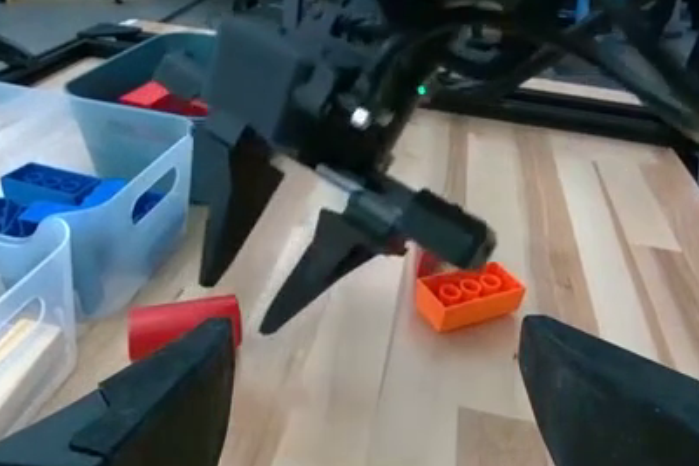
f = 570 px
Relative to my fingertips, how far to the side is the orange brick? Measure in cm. 8.2 cm to the right, roughly.
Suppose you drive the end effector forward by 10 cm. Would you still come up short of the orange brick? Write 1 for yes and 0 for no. 1
